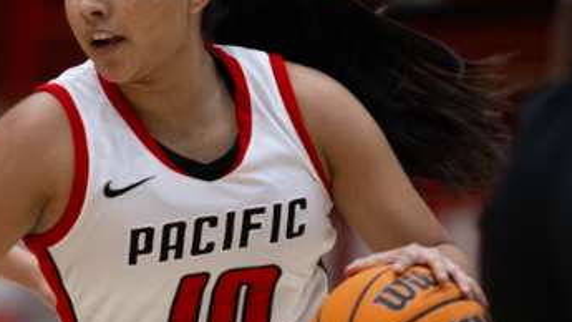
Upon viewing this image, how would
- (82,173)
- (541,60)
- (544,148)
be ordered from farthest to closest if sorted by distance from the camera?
(541,60), (82,173), (544,148)

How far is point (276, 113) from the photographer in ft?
21.9

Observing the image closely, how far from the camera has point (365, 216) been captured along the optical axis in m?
6.65

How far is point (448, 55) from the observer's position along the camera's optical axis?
24.9 feet

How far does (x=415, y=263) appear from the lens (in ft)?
19.8

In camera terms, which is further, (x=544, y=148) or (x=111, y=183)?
(x=111, y=183)

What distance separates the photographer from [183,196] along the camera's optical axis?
21.1ft

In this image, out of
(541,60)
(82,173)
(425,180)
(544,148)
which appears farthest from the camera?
(541,60)

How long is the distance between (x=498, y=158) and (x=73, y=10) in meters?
1.72

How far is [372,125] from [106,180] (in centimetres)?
76

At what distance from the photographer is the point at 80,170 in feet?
20.6

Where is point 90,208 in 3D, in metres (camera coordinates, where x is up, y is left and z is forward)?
(-0.11, 0.48, 6.31)

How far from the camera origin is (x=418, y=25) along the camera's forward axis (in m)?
15.0

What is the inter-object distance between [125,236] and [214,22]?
50.7 inches

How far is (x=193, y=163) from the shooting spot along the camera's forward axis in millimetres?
6551

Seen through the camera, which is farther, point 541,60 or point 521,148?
point 541,60

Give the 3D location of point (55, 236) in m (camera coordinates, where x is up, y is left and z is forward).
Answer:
(-0.19, 0.57, 6.37)

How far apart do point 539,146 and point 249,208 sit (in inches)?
102

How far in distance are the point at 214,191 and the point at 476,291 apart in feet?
2.62

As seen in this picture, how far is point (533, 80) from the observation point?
15.8 metres

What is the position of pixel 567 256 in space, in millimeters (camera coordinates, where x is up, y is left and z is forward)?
(-139, -410, 3804)

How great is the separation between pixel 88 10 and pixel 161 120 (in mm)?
558

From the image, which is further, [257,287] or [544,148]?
[257,287]
